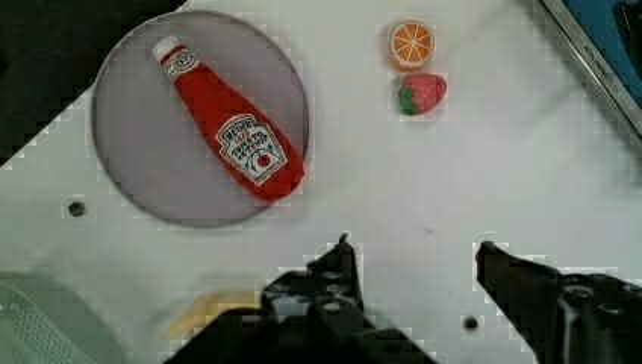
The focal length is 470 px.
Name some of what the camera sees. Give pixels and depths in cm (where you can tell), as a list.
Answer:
- orange slice (412,44): 52.2 cm
- ketchup (230,126): 47.8 cm
- toy strawberry (423,93): 51.9 cm
- round pale lilac plate (137,152)

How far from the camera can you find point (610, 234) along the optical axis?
0.552 metres

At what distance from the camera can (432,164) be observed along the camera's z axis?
55.9 centimetres

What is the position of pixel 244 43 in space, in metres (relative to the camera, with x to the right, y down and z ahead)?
(-0.097, -0.156, 0.542)

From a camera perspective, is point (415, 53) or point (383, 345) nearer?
point (383, 345)

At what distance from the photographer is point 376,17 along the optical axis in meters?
0.551

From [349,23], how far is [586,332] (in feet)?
1.604

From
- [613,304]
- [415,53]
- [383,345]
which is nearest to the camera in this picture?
[383,345]

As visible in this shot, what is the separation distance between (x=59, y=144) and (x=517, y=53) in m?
0.560

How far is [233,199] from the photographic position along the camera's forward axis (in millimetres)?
544

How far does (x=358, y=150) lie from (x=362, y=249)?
4.63 inches

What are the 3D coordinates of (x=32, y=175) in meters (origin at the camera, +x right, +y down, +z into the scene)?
(-0.356, -0.003, 0.562)

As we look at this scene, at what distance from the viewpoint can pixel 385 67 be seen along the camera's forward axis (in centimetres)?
55.7

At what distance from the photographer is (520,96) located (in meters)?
0.561

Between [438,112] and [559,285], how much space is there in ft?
1.461

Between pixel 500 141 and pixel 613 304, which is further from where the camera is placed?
pixel 500 141

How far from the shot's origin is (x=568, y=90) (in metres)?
0.560

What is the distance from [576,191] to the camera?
0.556 meters
